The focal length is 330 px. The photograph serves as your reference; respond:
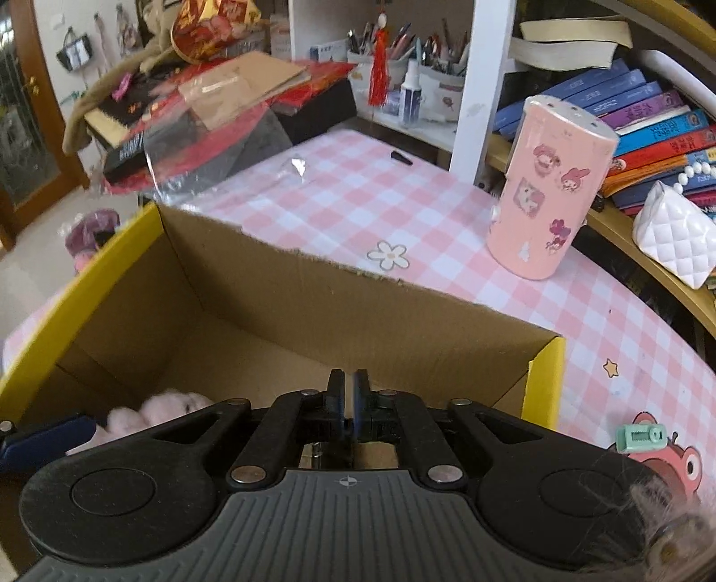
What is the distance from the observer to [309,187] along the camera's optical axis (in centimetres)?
37.7

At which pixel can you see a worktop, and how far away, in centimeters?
(402, 210), 35.0 centimeters

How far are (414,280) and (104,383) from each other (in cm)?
25.9

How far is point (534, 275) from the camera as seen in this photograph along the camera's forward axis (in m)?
0.28

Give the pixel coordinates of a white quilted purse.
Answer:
(675, 233)

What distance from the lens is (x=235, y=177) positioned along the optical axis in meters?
0.38

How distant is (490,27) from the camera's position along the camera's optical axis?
0.24m

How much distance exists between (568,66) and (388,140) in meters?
0.31

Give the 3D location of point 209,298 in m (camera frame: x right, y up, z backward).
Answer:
(-0.102, -0.001, -0.237)

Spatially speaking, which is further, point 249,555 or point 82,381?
point 82,381

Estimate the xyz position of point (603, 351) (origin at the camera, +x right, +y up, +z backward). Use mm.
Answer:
(242, -51, -242)

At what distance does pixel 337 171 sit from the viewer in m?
0.40

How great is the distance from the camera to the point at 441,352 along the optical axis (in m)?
0.16

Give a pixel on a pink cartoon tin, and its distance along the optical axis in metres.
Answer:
(545,188), 0.222 metres

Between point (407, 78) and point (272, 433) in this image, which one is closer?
point (272, 433)

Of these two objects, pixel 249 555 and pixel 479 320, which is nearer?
pixel 249 555

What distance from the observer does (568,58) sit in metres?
0.23

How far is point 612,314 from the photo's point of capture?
26.7 centimetres

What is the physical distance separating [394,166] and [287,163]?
13.8cm

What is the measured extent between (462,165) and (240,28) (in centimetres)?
53.2
